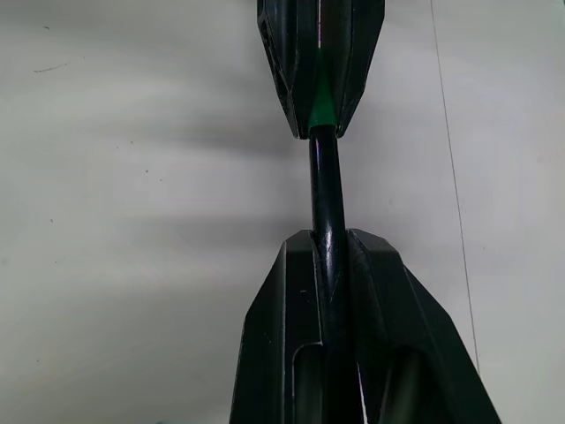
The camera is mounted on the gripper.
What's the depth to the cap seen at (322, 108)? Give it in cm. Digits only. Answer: 9.9
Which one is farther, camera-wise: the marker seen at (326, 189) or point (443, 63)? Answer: point (443, 63)
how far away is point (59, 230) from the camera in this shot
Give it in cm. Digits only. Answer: 14.9
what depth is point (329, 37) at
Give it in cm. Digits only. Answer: 9.3
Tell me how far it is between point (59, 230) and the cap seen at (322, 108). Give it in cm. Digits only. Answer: 12.4
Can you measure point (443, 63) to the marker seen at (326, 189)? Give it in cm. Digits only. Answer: 25.5
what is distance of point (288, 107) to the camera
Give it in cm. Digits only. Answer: 10.3
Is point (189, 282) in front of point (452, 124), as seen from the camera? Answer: Yes.
